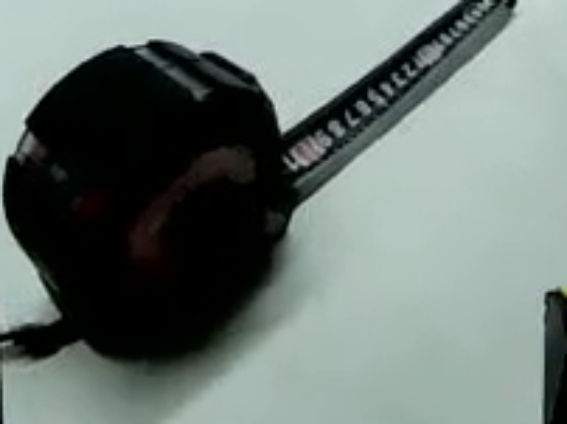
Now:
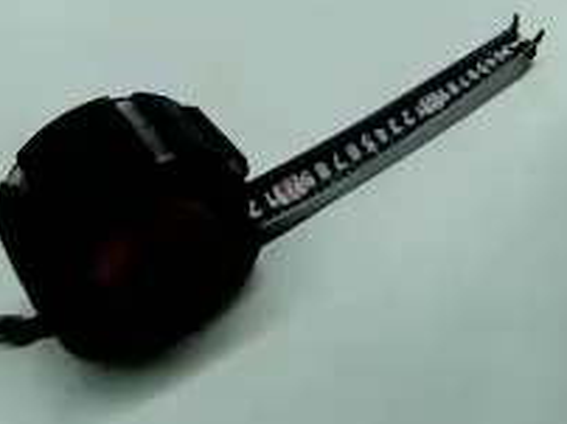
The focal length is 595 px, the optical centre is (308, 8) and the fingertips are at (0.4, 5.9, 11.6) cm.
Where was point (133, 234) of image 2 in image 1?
[172, 192]
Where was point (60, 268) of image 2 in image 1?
[88, 250]
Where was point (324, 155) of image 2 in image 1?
[335, 114]
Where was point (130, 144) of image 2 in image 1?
[160, 85]
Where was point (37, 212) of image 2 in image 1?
[58, 184]
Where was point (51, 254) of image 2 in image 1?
[78, 234]
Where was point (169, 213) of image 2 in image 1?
[207, 164]
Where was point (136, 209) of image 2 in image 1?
[173, 160]
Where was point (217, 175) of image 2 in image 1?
[255, 114]
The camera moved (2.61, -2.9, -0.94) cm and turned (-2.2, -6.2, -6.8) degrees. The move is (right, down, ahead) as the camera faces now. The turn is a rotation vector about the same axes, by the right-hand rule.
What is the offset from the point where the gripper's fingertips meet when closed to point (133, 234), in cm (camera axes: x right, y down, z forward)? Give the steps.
Match in image 1: (172, 192)
Lens distortion: too large to triangulate
Depth: about 16.1 cm
Right of the camera: about -5.1 cm
Down from the camera: about 6.6 cm
From the fingertips = (right, down, depth) - fingertips = (-5.1, 6.6, 16.1) - (0.4, 5.9, 11.6) = (-5.5, 0.7, 4.5) cm
Between the fingers? no
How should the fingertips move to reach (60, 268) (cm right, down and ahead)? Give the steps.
Match in image 1: (88, 250)
Lens distortion: too large to triangulate
Depth: about 15.7 cm
Right of the camera: about -7.5 cm
Down from the camera: about 7.9 cm
From the fingertips = (right, down, depth) - fingertips = (-7.5, 7.9, 15.7) - (0.4, 5.9, 11.6) = (-7.9, 2.0, 4.1) cm
Between the fingers? no
